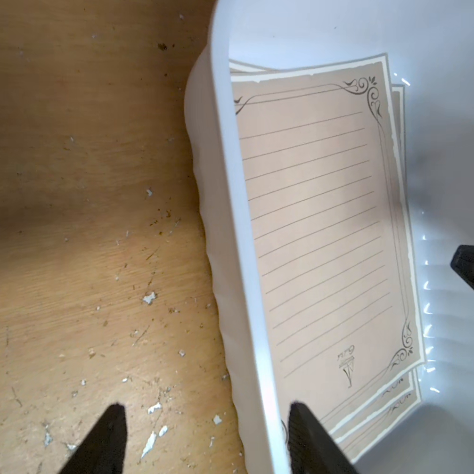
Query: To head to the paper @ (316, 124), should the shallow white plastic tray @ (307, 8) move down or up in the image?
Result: down
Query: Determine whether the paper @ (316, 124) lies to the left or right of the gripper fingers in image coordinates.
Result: right
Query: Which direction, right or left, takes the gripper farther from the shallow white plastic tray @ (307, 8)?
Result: left
